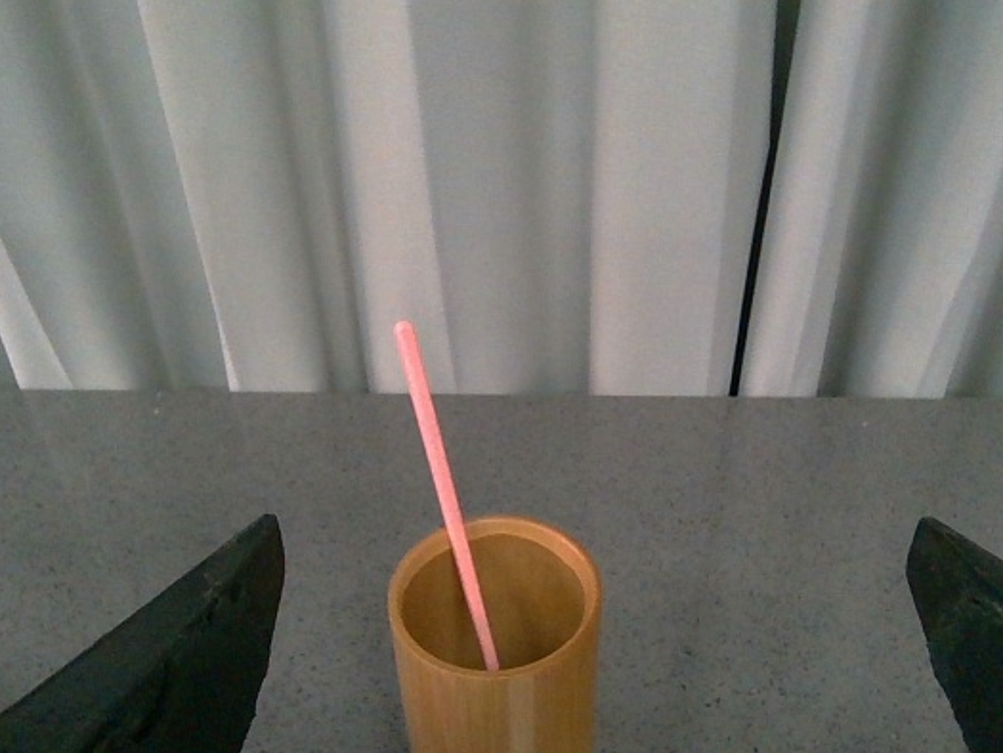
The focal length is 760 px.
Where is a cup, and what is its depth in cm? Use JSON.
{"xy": [503, 740], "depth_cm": 27.2}
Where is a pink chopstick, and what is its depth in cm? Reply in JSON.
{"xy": [409, 348], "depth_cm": 30.7}
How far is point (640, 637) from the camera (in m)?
0.428
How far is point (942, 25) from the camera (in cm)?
52.7
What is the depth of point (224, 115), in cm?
53.6
